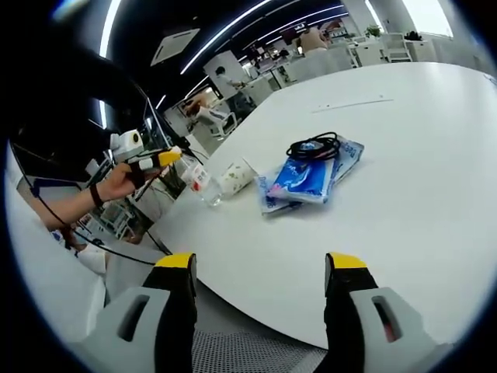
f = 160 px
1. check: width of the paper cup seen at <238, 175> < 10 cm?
Yes.
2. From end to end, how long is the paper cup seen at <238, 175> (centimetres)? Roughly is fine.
8 cm.
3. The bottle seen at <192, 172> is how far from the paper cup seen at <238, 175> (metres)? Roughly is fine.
0.11 m.
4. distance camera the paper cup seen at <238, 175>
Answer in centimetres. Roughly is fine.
36 cm.
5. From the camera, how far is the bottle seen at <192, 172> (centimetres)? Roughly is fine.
36 cm.
